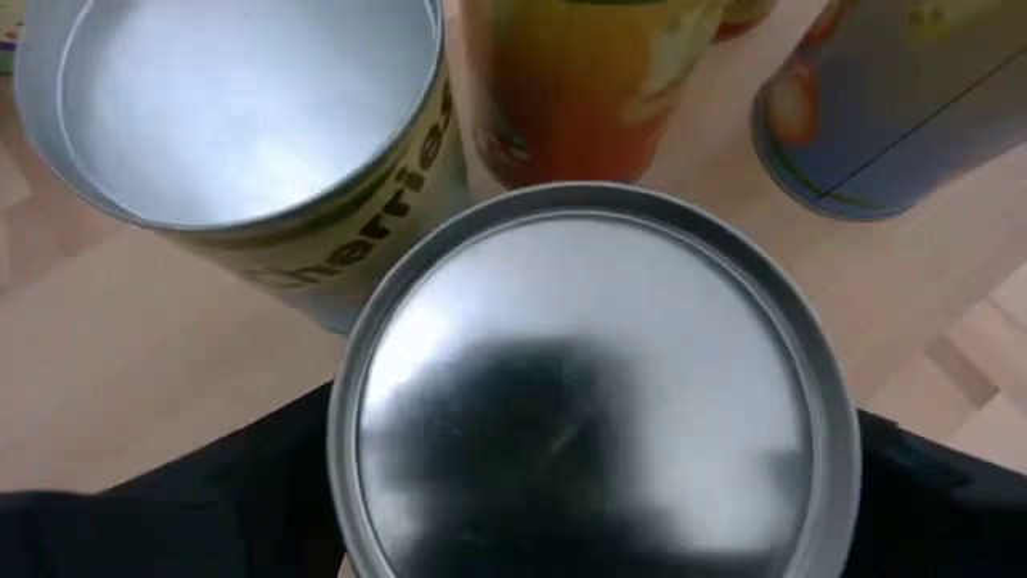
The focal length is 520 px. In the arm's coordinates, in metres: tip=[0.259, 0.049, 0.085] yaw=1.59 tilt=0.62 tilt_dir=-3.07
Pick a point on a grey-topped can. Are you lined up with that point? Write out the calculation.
Grey-topped can: pixel (594, 416)
Spot straight below the gripper: (559, 380)
Error right in the image ≈ 0.003 m
Error up in the image ≈ -0.009 m
Image right, in the arm's axes = (cos(yaw), sin(yaw)) = (cos(1.59), sin(1.59)) = (-0.019, 1.000)
Image up, in the arm's axes = (-sin(yaw), cos(yaw)) = (-1.000, -0.019)
Move = error right * image right + error up * image up = 0.003 * (-0.019, 1.000) + (-0.009) * (-1.000, -0.019) = (0.009, 0.003) m
Goal = tip + move = (0.259, 0.049) + (0.009, 0.003) = (0.268, 0.052) m
Length of the move = sqrt(0.009^2 + 0.003^2) = 0.009 m
Lined up (within 0.02 m)? 0.009 < 0.02, so yes
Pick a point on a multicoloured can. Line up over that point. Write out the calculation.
Multicoloured can: pixel (886, 111)
Spot straight below the gripper: (559, 380)
Error right in the image ≈ 0.086 m
Error up in the image ≈ 0.068 m
Image right, in the arm's axes = (cos(yaw), sin(yaw)) = (cos(1.59), sin(1.59)) = (-0.019, 1.000)
Image up, in the arm's axes = (-sin(yaw), cos(yaw)) = (-1.000, -0.019)
Move = error right * image right + error up * image up = 0.086 * (-0.019, 1.000) + 0.068 * (-1.000, -0.019) = (-0.070, 0.085) m
Goal = tip + move = (0.259, 0.049) + (-0.070, 0.085) = (0.189, 0.134) m
Length of the move = sqrt((-0.070)^2 + 0.085^2) = 0.110 m
Lined up already (within 0.02 m)? 0.110 >= 0.02, so no
